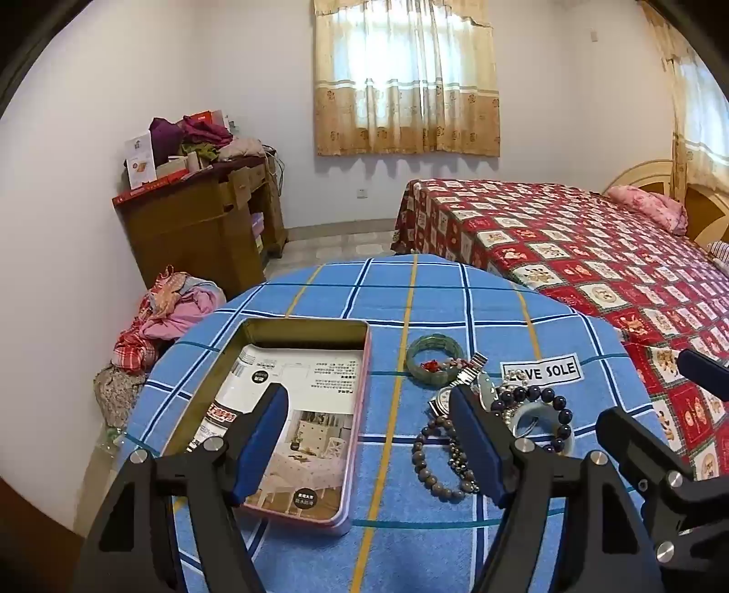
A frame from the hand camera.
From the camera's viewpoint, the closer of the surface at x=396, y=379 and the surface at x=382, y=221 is the surface at x=396, y=379.
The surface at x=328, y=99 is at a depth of 159 cm.
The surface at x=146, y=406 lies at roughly 23 cm from the camera.
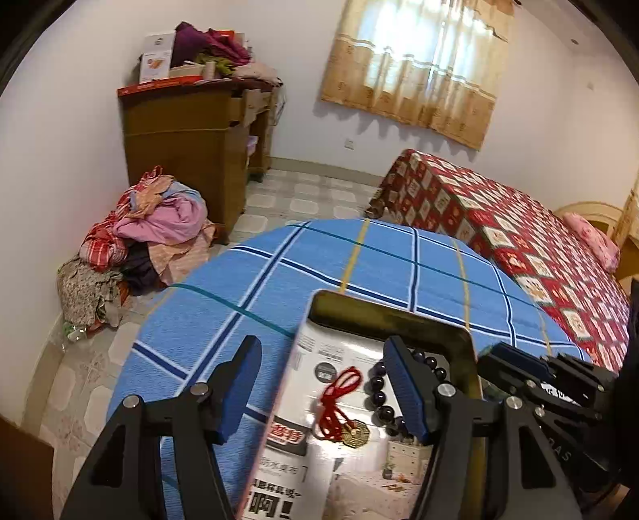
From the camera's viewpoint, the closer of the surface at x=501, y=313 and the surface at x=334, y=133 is the surface at x=501, y=313.
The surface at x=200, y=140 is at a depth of 87 cm.
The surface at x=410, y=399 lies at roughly 7 cm from the camera.
